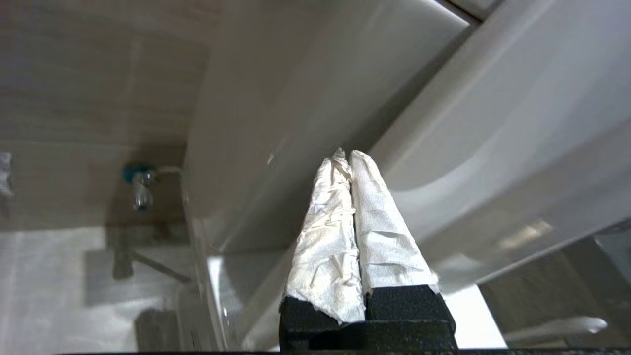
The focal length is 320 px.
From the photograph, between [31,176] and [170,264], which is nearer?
[31,176]

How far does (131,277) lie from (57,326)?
143 millimetres

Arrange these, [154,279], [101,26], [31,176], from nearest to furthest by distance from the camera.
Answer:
[101,26] → [31,176] → [154,279]

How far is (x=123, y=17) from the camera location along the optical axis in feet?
1.19

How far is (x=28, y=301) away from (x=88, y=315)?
9.8 cm

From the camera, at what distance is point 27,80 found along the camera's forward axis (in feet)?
1.27

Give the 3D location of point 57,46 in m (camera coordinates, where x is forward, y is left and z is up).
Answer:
(0.365, 0.294, 0.159)

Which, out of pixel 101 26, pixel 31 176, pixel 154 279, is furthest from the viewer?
pixel 154 279

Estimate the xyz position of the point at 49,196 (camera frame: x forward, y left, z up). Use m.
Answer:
(0.585, 0.488, -0.022)

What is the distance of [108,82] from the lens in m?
0.42

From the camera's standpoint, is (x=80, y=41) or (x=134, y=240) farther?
(x=134, y=240)

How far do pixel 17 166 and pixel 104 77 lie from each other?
0.23 m

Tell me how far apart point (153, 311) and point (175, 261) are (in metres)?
0.12

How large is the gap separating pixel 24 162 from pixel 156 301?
0.36m

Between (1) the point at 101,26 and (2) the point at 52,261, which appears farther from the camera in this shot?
(2) the point at 52,261

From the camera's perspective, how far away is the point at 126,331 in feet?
2.08

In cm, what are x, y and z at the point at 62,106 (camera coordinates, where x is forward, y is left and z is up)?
(43.5, 34.4, 10.7)

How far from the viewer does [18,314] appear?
1.851 feet

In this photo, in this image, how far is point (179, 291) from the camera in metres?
0.71

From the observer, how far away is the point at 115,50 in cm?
38.9

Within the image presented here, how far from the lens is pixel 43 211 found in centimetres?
61.5

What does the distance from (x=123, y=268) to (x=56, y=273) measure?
11.4 centimetres

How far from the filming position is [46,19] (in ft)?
1.11
